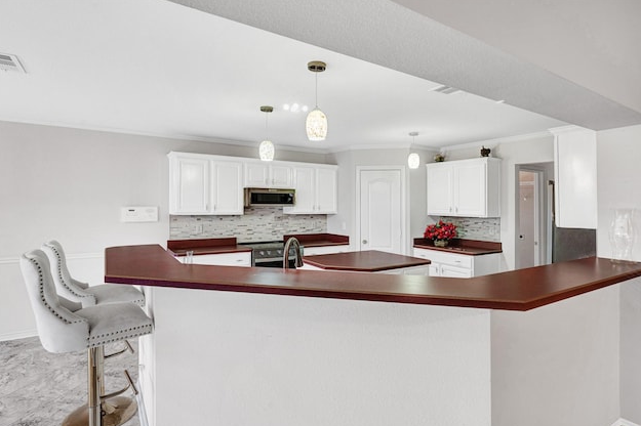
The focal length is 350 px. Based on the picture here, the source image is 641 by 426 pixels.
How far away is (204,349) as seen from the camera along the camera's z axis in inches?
62.0

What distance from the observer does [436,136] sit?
484cm

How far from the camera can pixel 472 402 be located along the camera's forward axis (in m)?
1.45

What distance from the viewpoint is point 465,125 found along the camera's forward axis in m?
4.15

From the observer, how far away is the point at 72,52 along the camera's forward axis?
7.42ft

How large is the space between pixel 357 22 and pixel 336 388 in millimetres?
1442

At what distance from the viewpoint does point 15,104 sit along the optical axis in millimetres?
3401

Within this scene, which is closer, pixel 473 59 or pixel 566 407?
pixel 473 59

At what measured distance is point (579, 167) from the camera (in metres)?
3.06

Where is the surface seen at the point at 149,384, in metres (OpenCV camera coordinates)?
(-0.95, 0.96, 1.92)

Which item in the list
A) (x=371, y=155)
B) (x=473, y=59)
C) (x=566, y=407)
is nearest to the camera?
(x=473, y=59)

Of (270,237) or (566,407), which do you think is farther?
(270,237)

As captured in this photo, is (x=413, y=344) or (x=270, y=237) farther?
(x=270, y=237)

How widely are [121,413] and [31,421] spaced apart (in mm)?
630

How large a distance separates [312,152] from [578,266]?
14.4ft

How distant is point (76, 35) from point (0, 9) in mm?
328

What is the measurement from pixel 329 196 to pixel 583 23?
4.22 metres

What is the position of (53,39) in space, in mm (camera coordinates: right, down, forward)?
(-1594, -1038, 2081)

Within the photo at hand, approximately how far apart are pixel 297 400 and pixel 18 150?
14.1ft

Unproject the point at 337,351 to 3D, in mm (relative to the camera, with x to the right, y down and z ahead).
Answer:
(76, 611, 1521)

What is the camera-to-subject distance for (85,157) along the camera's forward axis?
4.19 metres

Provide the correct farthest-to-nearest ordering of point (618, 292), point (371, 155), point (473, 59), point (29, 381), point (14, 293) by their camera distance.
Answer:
point (371, 155) > point (14, 293) > point (29, 381) > point (618, 292) > point (473, 59)

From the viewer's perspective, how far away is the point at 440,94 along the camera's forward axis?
3.06 metres
